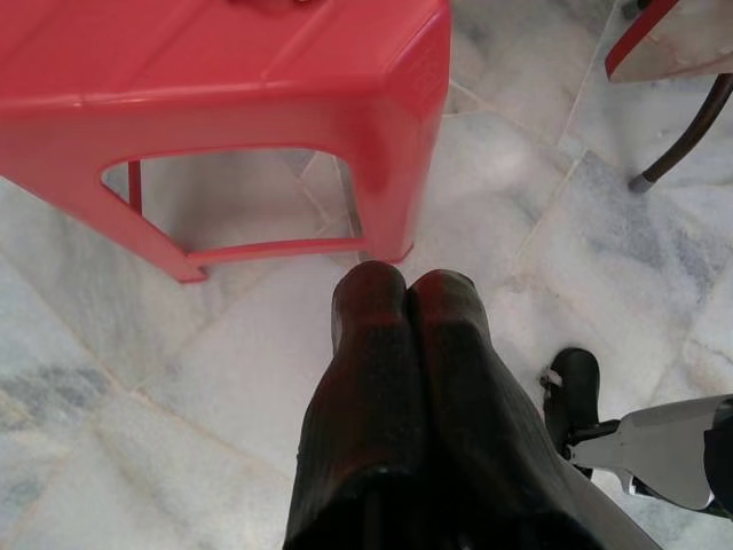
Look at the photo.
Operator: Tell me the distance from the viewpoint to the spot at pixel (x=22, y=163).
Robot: 10.4 inches.
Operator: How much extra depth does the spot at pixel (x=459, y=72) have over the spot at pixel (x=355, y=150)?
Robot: 16.6 inches.
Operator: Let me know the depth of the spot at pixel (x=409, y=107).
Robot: 9.5 inches.
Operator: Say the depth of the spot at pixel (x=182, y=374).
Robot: 24.9 inches.
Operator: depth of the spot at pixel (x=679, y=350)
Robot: 26.3 inches.
